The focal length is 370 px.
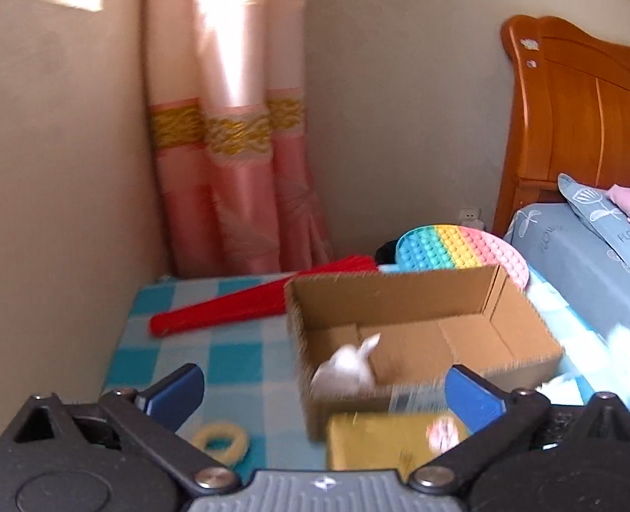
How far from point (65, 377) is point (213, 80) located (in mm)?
374

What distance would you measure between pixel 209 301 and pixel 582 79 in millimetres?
1293

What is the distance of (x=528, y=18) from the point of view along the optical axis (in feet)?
2.811

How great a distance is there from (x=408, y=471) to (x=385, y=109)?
1.035 metres

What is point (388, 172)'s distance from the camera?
3.749ft

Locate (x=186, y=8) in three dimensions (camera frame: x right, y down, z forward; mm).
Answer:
(-181, -351, 420)

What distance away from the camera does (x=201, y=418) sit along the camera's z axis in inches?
11.48

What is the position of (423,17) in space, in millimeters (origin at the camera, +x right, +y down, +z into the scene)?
(313, -711, 908)

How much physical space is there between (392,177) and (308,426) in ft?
3.266

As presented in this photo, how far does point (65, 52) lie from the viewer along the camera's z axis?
0.250 metres

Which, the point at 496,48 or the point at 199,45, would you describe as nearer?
the point at 199,45

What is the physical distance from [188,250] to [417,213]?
2.780 feet

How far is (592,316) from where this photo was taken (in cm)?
69.9

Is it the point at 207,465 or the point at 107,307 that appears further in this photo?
the point at 107,307

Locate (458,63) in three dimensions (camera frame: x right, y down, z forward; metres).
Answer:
(0.436, -0.601, 0.985)

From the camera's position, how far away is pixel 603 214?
826 mm

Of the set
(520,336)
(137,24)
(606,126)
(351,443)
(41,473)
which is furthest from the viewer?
(606,126)

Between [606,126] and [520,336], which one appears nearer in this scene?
[520,336]

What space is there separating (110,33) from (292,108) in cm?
29.8

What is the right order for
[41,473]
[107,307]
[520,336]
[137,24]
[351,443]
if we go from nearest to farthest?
[41,473], [351,443], [520,336], [107,307], [137,24]

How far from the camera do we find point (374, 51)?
37.58 inches

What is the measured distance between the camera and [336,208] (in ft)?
3.870

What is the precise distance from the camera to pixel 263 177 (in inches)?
19.39
